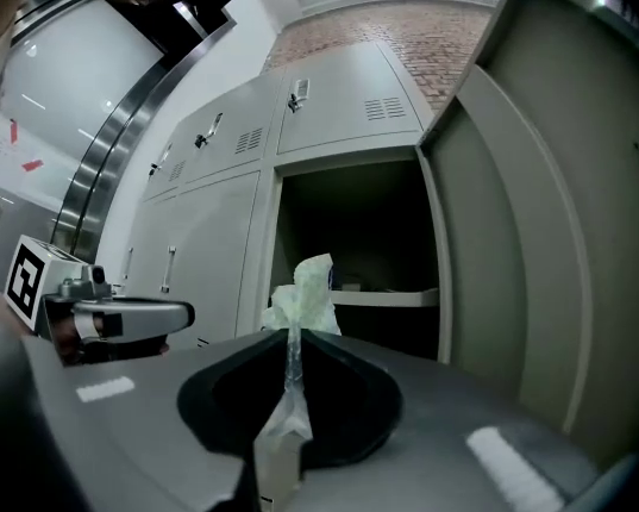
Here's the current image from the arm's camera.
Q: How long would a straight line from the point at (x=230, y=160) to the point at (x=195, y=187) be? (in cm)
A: 11.3 centimetres
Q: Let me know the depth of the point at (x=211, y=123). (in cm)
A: 42.7 centimetres
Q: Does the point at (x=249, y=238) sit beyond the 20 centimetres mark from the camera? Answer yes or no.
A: yes
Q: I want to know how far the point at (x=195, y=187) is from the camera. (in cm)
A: 35.8 centimetres
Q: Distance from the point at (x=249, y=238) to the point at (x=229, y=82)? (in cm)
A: 141.3 centimetres
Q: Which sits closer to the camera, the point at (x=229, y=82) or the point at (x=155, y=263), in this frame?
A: the point at (x=155, y=263)
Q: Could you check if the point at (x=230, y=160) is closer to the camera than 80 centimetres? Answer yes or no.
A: yes
